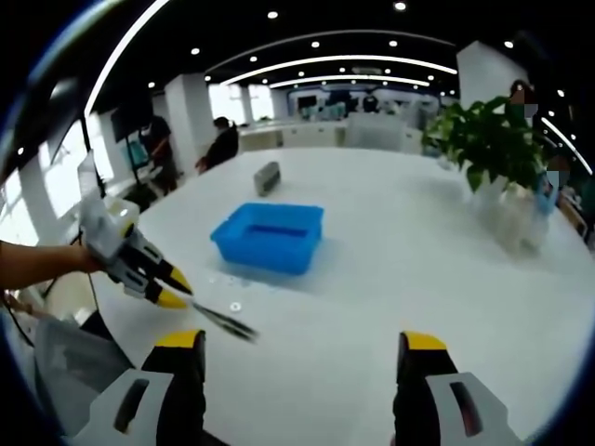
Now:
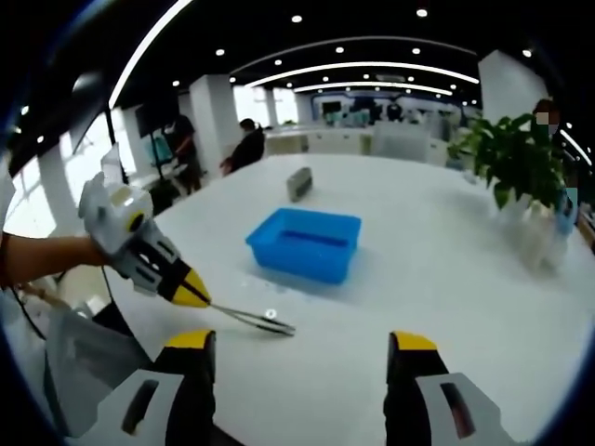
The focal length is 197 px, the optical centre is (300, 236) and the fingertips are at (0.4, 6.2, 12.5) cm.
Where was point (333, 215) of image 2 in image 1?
[295, 206]
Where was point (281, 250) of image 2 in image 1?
[245, 244]
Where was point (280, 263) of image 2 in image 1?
[244, 257]
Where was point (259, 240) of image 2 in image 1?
[224, 235]
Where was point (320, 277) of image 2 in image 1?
[283, 269]
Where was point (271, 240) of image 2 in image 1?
[237, 235]
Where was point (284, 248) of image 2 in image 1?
[248, 242]
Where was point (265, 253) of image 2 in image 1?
[230, 248]
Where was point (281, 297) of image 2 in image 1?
[245, 291]
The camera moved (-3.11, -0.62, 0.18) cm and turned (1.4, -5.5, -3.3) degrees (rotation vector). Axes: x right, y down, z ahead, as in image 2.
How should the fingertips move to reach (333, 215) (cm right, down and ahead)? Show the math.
Match in image 1: (295, 206)
Lens distortion: small
With the camera's turn undone = (295, 206) rotated by (-1.4, 5.5, 3.3) degrees = (316, 211)
Disparity in x = 316 − 333 = -17 px
Pixels from centre = 316 − 300 = 16 px
Depth = (focal length × move right − pixels from centre × move ahead) ÷ disparity = (197 × (-3.11) − 16 × 0.18) ÷ (-17) = (-612.67 − 2.88) ÷ (-17) = -615.55 ÷ (-17) = 36.2 cm
Right of the camera = (x − centre x) × depth ÷ focal length = (333 − 300) × 36.2 ÷ 197 = 6.1 cm
Down from the camera = (y − centre y) × depth ÷ focal length = (215 − 236) × 36.2 ÷ 197 = -3.9 cm
From the fingertips = (right, down, depth) − fingertips = (6.1, -3.9, 36.2) − (0.4, 6.2, 12.5) = (5.7, -10.1, 23.7) cm
Between the fingers? no
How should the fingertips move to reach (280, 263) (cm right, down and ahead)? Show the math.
Match in image 1: (244, 257)
Lens distortion: too large to triangulate
Depth by eye ≈ 31.6 cm
Right of the camera = (x − centre x) × depth ÷ focal length = (280 − 300) × 31.6 ÷ 197 = -3.2 cm
Down from the camera = (y − centre y) × depth ÷ focal length = (263 − 236) × 31.6 ÷ 197 = 4.3 cm
From the fingertips = (right, down, depth) − fingertips = (-3.2, 4.3, 31.6) − (0.4, 6.2, 12.5) = (-3.6, -1.9, 19.1) cm
Between the fingers? no
